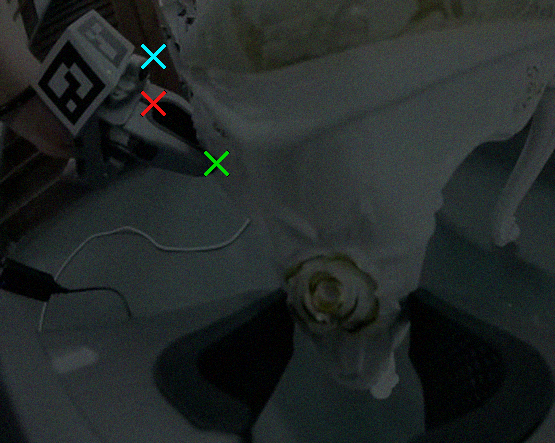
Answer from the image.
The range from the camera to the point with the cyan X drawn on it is 87.4 centimeters.
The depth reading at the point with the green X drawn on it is 27.7 centimeters.
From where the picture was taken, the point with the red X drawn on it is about 25.5 centimeters away.
